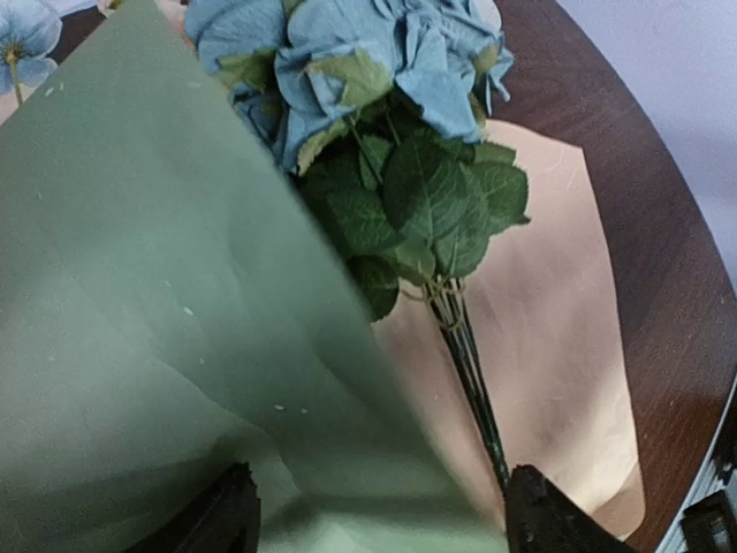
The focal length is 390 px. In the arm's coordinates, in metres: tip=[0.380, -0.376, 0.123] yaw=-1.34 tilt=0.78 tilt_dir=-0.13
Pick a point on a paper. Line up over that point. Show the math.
Paper: at (541, 296)
Where the gripper would land: (313, 444)
Offset right in the picture ≈ 0.162 m
Offset up in the picture ≈ 0.095 m
Picture right, in the arm's axes = (cos(yaw), sin(yaw)) = (cos(-1.34), sin(-1.34)) = (0.229, -0.973)
Picture up, in the arm's axes = (-sin(yaw), cos(yaw)) = (0.973, 0.229)
Move = offset right * picture right + offset up * picture up = 0.162 * (0.229, -0.973) + 0.095 * (0.973, 0.229) = (0.130, -0.136) m
Goal = tip + move = (0.380, -0.376) + (0.130, -0.136) = (0.510, -0.512) m
Length of the move = sqrt(0.130^2 + (-0.136)^2) = 0.188 m
Lined up to begin with (within 0.02 m)? 0.188 >= 0.02, so no
